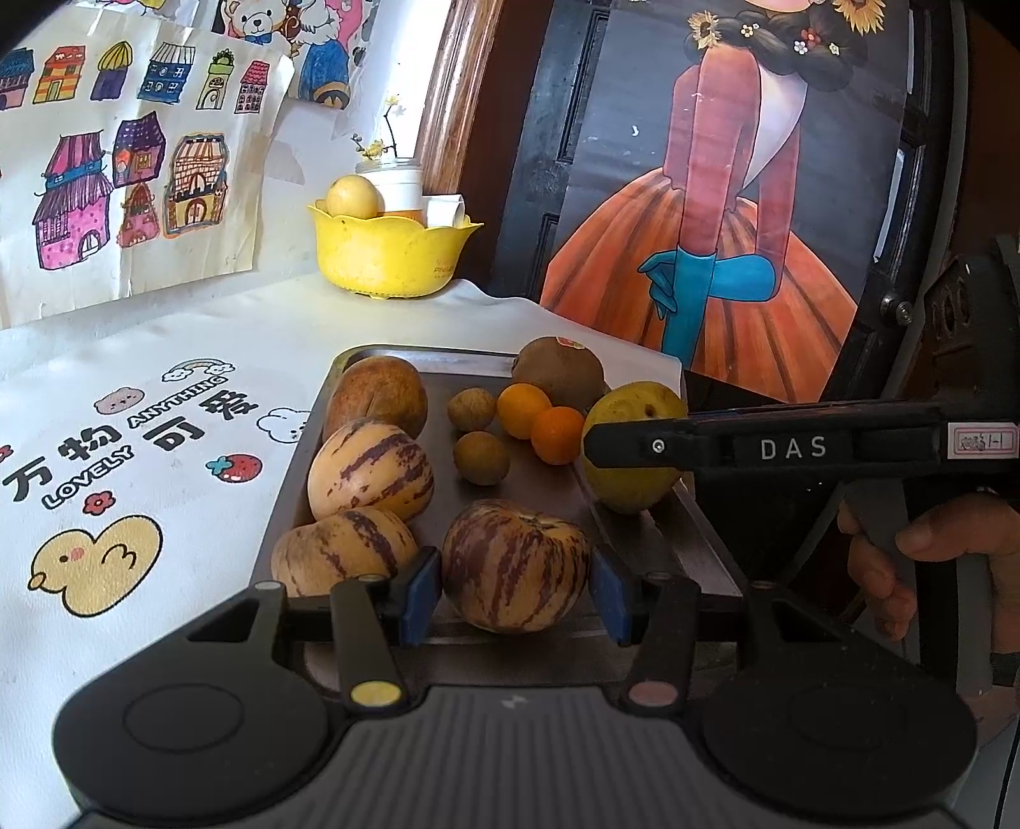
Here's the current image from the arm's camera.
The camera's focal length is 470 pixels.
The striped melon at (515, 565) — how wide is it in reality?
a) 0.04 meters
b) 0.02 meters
a) 0.04 meters
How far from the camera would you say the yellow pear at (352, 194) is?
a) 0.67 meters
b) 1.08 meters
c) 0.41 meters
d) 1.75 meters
c) 0.41 meters
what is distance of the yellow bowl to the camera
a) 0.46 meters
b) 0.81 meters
a) 0.46 meters
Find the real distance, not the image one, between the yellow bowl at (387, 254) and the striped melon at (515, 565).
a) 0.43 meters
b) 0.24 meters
a) 0.43 meters
